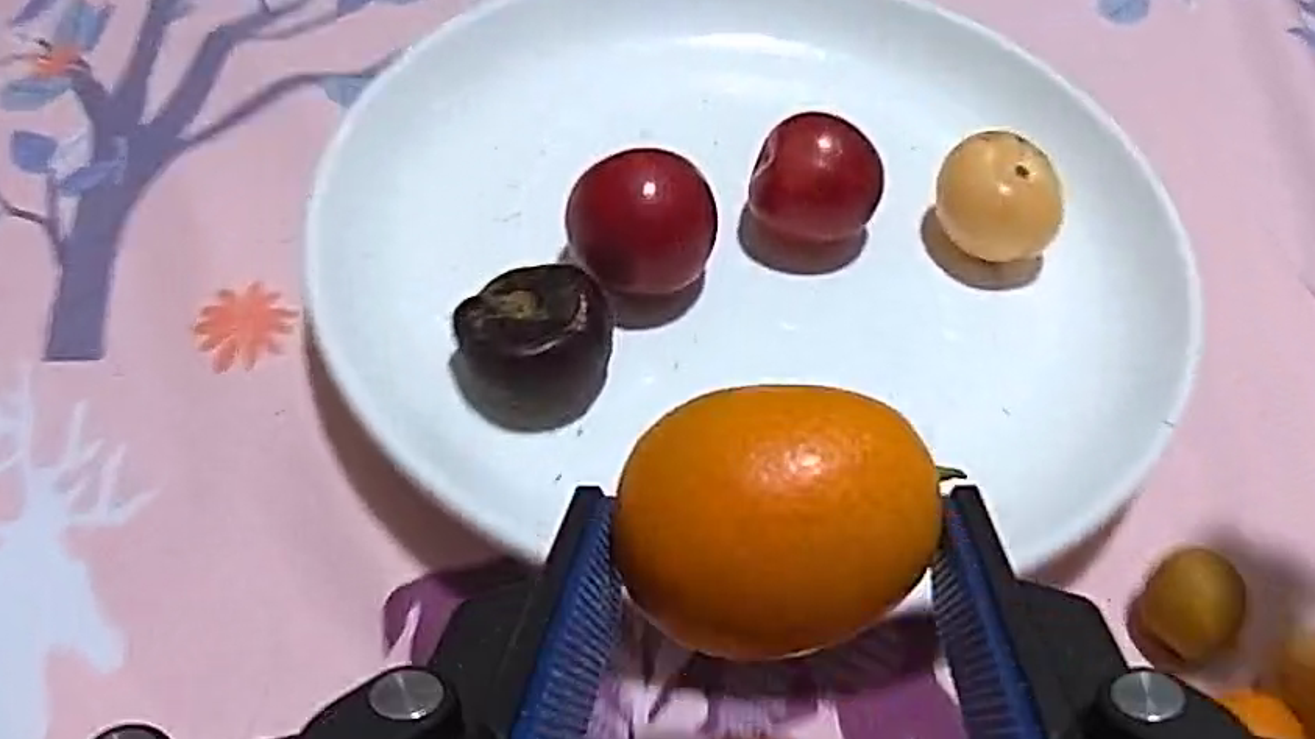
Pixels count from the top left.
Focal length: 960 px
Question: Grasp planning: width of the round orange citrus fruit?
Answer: around 0.039 m

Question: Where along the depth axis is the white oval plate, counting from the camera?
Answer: around 0.272 m

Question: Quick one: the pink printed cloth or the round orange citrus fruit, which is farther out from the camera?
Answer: the pink printed cloth

